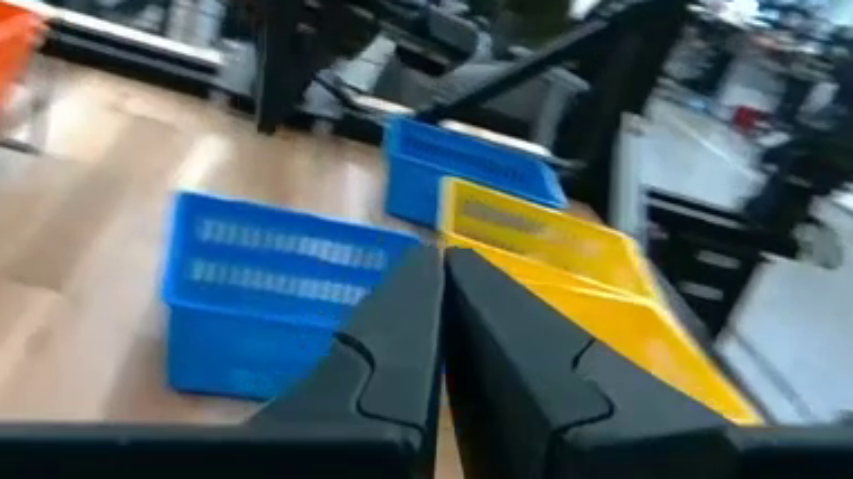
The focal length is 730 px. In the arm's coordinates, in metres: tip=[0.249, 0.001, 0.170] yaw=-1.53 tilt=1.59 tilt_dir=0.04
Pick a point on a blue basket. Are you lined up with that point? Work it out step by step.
Blue basket: at (272, 269)
Going straight down, the gripper lands: below the image
Gap right in the image ≈ -0.031 m
Gap up in the image ≈ 0.301 m
Image right, in the arm's axes = (cos(yaw), sin(yaw)) = (cos(-1.53), sin(-1.53)) = (0.041, -0.999)
Image up, in the arm's axes = (-sin(yaw), cos(yaw)) = (0.999, 0.041)
Move = gap right × image right + gap up × image up = -0.031 × (0.041, -0.999) + 0.301 × (0.999, 0.041) = (0.299, 0.043) m
Goal = tip + move = (0.249, 0.001) + (0.299, 0.043) = (0.548, 0.044) m
Distance to move = √(0.299² + 0.043²) = 0.302 m
Lined up (within 0.02 m)? 0.302 ≥ 0.02, so no
